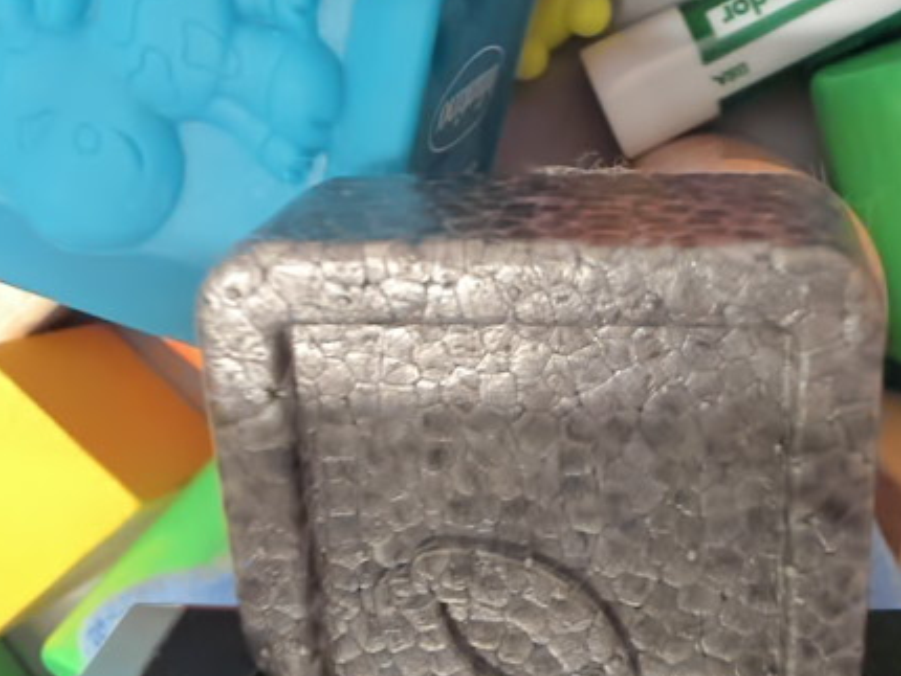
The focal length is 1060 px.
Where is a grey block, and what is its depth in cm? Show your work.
Position in the image: (545, 423)
Edge pixels: (229, 514), (870, 514)
Span in the image = 870 − 229 = 641 px
Physical span ≈ 5.1 cm
Distance = focal length × physical span / span in the image = 1060 × 5.1 / 641 = 8.4 cm
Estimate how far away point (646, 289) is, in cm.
7.8
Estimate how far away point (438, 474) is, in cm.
8.5
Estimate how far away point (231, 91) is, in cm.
10.2
